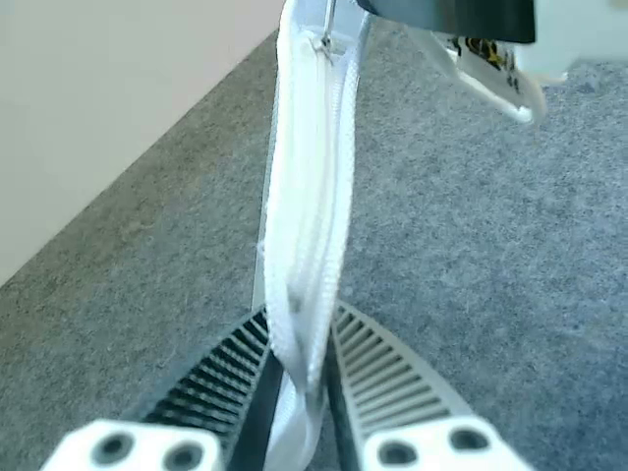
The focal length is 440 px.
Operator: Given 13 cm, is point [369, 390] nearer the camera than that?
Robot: Yes.
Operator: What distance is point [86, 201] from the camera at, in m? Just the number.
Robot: 0.493
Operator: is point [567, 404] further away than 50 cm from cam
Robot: No.
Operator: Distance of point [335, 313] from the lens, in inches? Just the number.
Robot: 4.4
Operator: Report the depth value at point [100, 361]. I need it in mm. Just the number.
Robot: 346
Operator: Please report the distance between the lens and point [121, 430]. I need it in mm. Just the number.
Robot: 79
